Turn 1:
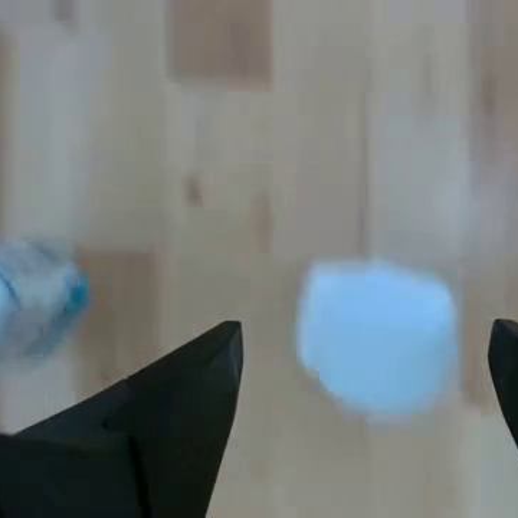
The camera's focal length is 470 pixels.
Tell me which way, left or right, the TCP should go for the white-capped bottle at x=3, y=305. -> left
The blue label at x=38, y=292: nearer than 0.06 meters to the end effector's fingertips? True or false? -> false
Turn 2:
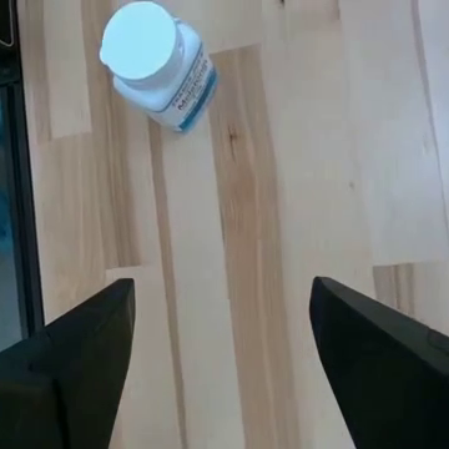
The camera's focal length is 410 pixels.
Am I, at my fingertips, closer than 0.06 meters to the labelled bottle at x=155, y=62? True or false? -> false
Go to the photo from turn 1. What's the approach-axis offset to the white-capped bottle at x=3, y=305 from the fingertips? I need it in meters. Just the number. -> 0.046
